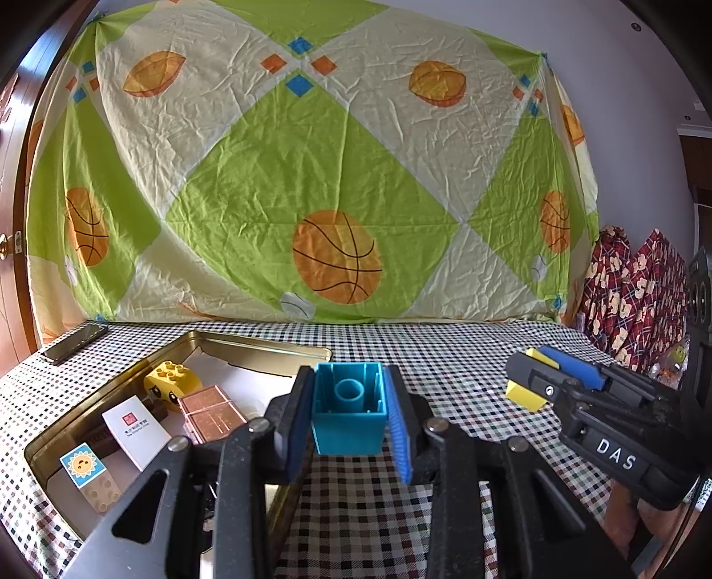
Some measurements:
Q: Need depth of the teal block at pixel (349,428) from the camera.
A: ~0.110m
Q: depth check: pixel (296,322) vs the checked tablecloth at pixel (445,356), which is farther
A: pixel (296,322)
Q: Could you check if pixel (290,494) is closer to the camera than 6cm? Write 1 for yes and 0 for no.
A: 0
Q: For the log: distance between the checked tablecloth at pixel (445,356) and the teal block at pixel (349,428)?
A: ~0.339m
